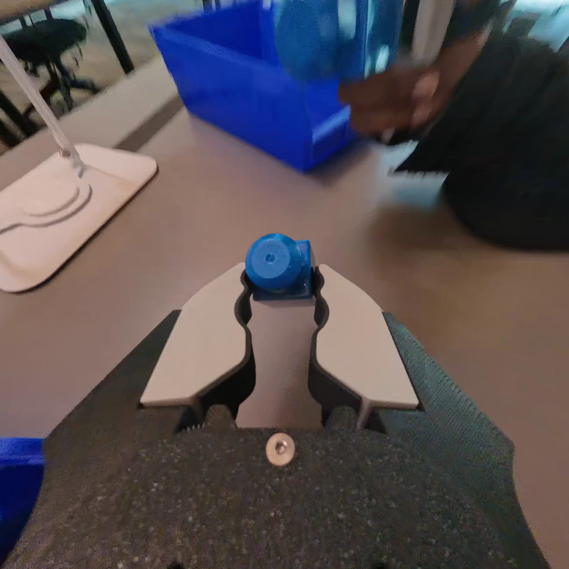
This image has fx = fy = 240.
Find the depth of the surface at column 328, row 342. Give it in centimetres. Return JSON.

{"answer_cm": 7.9}

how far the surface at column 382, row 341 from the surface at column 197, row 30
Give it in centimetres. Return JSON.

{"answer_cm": 51.9}

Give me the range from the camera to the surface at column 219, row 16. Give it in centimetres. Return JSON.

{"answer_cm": 37.1}

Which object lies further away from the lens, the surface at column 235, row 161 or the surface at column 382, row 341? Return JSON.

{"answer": "surface at column 235, row 161"}

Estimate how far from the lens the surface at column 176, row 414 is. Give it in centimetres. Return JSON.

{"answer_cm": 5.8}

